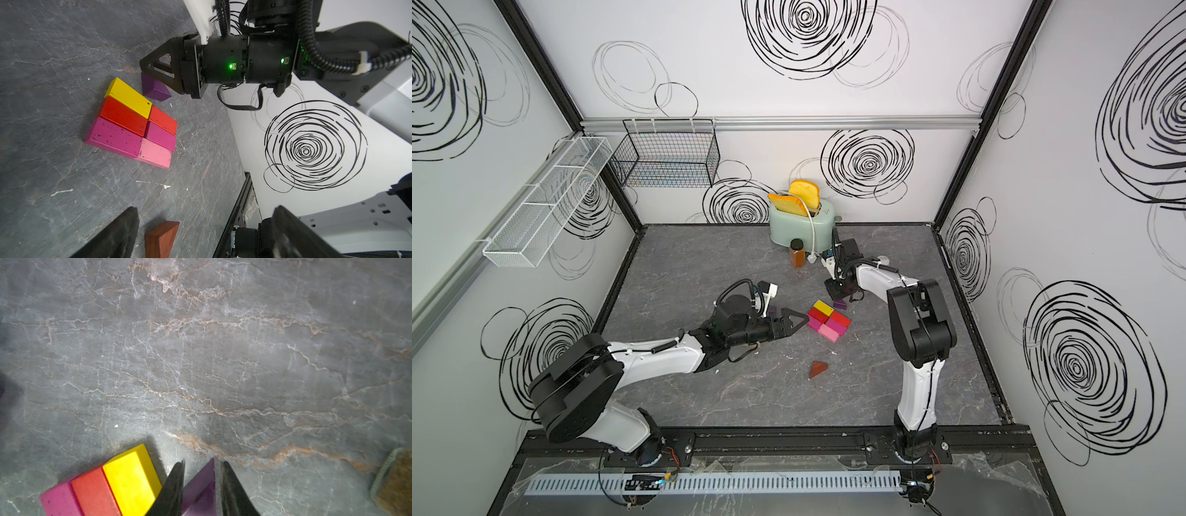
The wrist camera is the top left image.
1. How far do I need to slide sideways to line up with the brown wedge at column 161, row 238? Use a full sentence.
The horizontal offset in the image from the tool tip to the brown wedge at column 161, row 238 is 0.06 metres to the left.
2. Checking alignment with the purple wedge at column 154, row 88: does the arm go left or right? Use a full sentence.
To line up with the purple wedge at column 154, row 88, the gripper must shift left.
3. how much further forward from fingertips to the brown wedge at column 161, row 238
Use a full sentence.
The fingertips would draw level with the brown wedge at column 161, row 238 after a forward move of 0.05 metres.
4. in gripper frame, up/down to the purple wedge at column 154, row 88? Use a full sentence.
The up/down offset of the purple wedge at column 154, row 88 from the tool axis, in the gripper's own frame, is 0.04 metres up.
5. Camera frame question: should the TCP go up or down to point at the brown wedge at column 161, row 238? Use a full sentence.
Aiming the end effector at the brown wedge at column 161, row 238 requires, in the camera image, a move down.
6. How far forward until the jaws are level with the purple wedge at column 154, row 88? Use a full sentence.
Along the gripper's pointing direction, the purple wedge at column 154, row 88 lies ahead of the fingertips by 0.17 metres.
